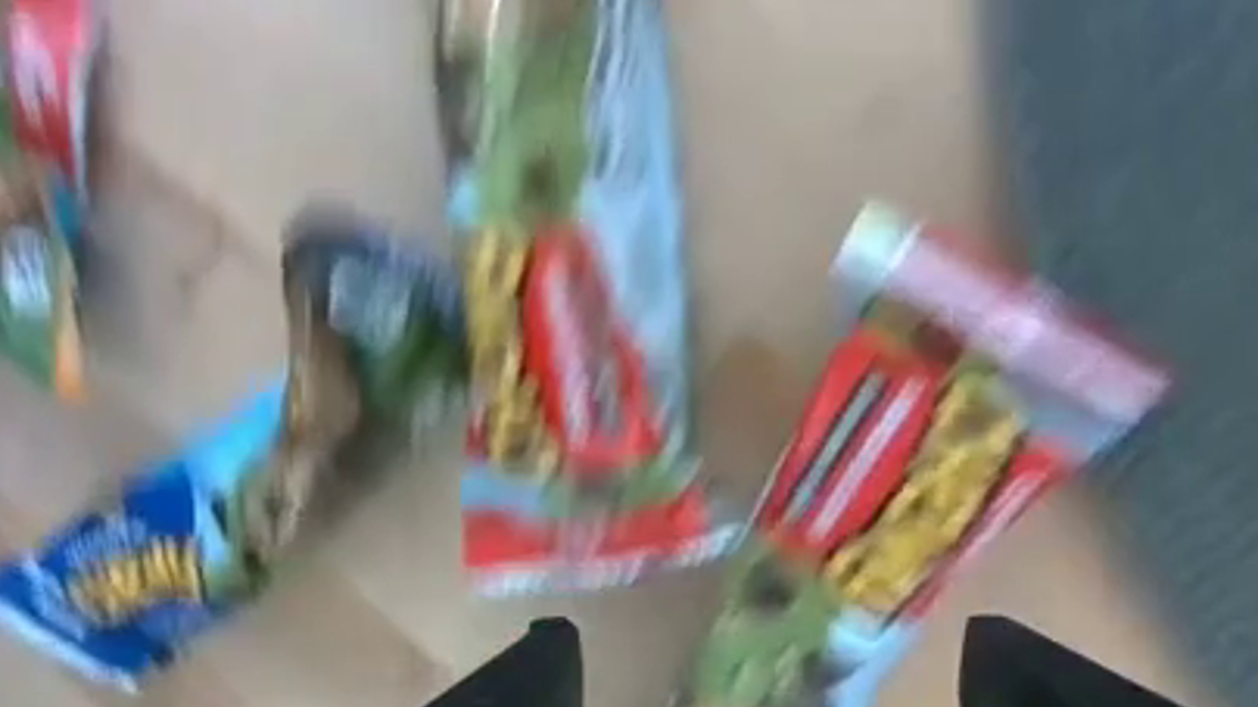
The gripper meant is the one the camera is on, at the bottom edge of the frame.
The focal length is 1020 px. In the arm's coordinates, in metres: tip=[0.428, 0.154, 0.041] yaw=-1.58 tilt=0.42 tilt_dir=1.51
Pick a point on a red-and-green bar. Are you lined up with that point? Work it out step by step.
Red-and-green bar: at (879, 478)
Spot straight below the gripper: (863, 580)
Offset right in the image ≈ 0.001 m
Offset up in the image ≈ 0.013 m
Image right, in the arm's axes = (cos(yaw), sin(yaw)) = (cos(-1.58), sin(-1.58)) = (-0.009, -1.000)
Image up, in the arm's axes = (-sin(yaw), cos(yaw)) = (1.000, -0.009)
Move = offset right · image right + offset up · image up = 0.001 · (-0.009, -1.000) + 0.013 · (1.000, -0.009) = (0.013, -0.001) m
Target = tip + move = (0.428, 0.154) + (0.013, -0.001) = (0.441, 0.153) m
Length of the move = √(0.013² + (-0.001)²) = 0.013 m
Lined up (within 0.02 m)? 0.013 < 0.02, so yes
